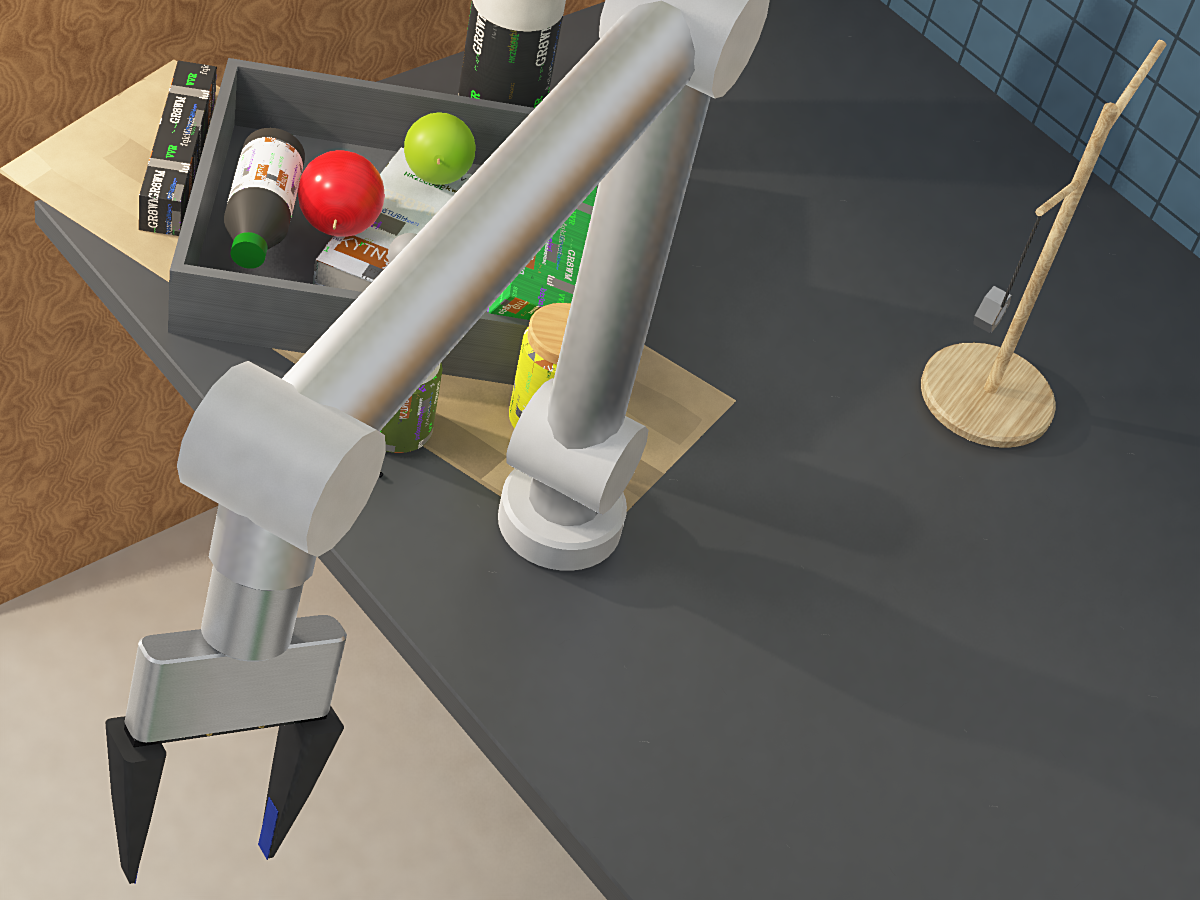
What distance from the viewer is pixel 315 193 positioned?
75.19 inches

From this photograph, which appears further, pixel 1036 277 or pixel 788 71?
pixel 788 71

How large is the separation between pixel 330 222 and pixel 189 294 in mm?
149

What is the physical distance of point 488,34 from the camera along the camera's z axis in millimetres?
2024

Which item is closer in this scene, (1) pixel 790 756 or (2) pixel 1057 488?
(1) pixel 790 756

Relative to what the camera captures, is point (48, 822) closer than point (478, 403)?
No

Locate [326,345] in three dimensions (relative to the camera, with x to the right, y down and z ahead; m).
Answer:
(-0.157, -0.060, 1.231)

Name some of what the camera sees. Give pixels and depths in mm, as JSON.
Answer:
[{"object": "bottle", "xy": [263, 194], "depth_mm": 1879}, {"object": "nut", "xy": [991, 310], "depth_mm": 1805}]

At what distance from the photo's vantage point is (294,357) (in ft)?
6.217

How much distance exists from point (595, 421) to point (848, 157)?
25.93 inches

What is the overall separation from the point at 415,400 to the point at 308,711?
1.677 ft

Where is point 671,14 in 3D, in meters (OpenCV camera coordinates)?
(0.047, -0.284, 1.402)

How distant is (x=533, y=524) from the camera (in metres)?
1.764

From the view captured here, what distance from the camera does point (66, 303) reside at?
2506 millimetres

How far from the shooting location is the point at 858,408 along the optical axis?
6.461ft

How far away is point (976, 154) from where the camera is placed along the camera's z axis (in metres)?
2.255

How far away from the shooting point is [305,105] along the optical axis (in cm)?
206.4

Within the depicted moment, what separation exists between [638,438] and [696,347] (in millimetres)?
283
